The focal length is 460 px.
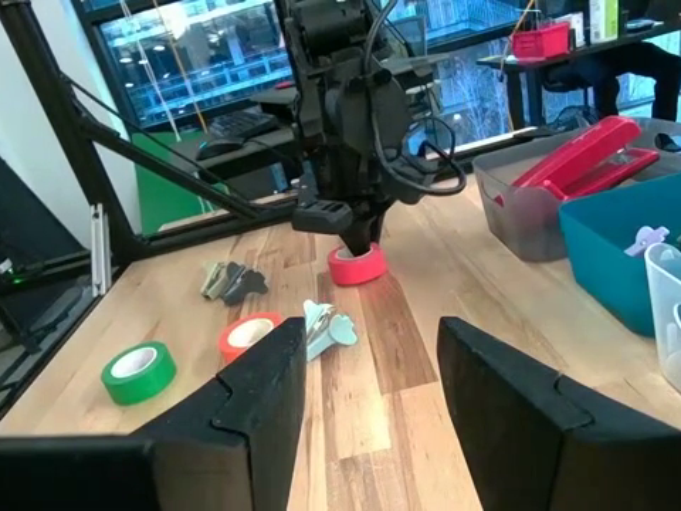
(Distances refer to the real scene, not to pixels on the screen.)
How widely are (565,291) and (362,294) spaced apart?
193mm

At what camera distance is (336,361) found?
1.279 ft

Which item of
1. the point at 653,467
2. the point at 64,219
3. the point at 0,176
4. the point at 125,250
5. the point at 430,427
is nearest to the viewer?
the point at 653,467

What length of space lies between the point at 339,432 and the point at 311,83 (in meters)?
0.291

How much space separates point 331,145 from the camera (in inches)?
17.28

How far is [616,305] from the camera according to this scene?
344 millimetres

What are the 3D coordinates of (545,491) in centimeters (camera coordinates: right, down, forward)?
(2.8, 3.3, 6.3)

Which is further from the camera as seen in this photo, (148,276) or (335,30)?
(148,276)

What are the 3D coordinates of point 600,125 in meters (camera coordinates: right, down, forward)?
(0.277, -0.138, 0.485)

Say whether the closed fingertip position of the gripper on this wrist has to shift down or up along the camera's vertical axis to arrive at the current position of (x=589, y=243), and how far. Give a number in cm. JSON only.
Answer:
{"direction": "up", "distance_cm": 2.8}

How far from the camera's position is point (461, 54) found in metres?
3.499

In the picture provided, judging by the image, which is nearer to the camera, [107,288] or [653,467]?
[653,467]

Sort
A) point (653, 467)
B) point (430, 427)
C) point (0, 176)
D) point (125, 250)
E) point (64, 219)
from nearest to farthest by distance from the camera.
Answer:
point (653, 467) < point (430, 427) < point (125, 250) < point (0, 176) < point (64, 219)

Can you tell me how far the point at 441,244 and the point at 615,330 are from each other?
8.92 inches

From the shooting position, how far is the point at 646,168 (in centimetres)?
50.3

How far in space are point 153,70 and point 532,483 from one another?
4001mm

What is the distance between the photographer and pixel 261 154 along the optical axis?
3.827 feet

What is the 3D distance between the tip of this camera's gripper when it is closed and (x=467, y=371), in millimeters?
27

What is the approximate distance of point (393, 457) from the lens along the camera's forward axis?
28.7 cm

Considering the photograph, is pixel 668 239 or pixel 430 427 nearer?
pixel 430 427

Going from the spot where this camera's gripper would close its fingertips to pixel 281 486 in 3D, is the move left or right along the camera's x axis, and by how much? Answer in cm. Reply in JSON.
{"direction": "left", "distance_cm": 1.9}

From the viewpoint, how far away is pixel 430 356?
0.365 m

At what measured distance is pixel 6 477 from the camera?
0.034 meters

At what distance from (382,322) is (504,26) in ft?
12.859

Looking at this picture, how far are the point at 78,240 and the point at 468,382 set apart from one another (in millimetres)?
4006

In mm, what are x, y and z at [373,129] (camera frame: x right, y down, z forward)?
(28, -104, 378)

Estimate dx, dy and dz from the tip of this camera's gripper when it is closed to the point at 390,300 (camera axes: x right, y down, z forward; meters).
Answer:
(0.041, 0.026, 0.347)
